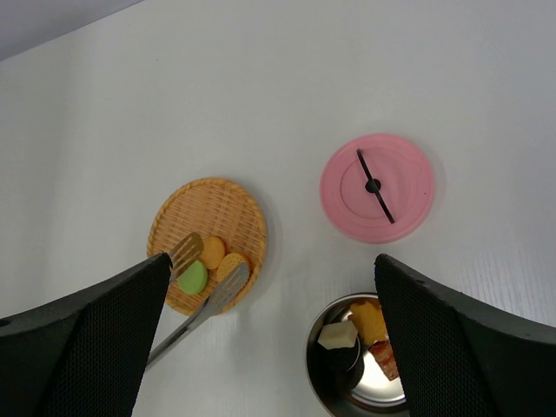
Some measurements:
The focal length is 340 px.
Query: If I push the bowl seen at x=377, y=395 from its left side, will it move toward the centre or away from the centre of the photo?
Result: away from the centre
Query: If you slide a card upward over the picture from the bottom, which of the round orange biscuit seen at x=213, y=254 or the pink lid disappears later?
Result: the pink lid
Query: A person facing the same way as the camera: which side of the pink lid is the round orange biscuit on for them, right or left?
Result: left
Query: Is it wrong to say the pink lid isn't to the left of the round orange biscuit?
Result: no
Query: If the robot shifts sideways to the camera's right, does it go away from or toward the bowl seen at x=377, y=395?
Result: toward
